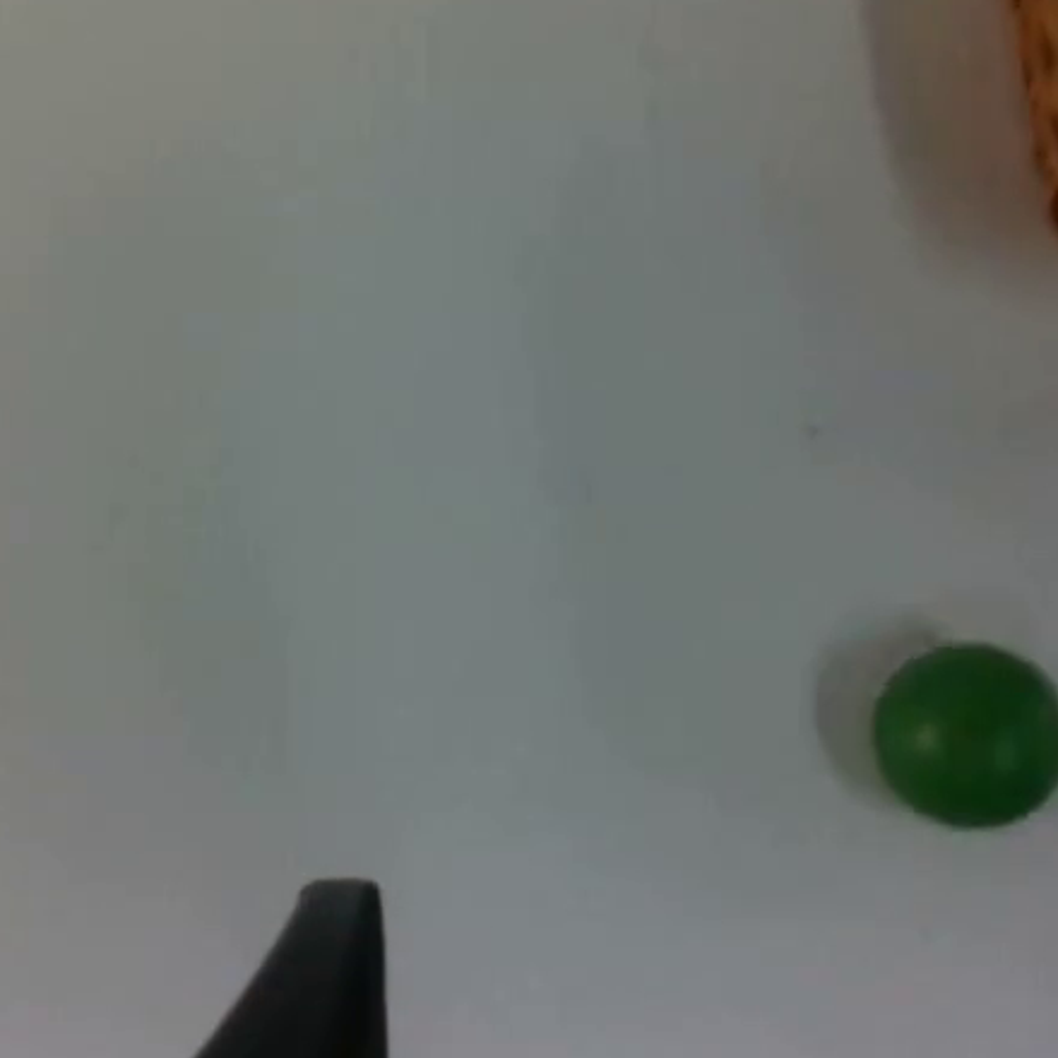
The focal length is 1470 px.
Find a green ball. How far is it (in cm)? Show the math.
Location: (972, 736)
Opposite edges: (971, 645), (971, 825)
Size in the image = 825 − 645 = 180 px
True size ≈ 4.1 cm
Distance from the camera = focal length × true size ÷ size in the image = 1470 × 4.1 ÷ 180 = 33.5 cm
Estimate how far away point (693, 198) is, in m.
0.400
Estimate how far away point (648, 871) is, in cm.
35.6
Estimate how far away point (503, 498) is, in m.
0.371
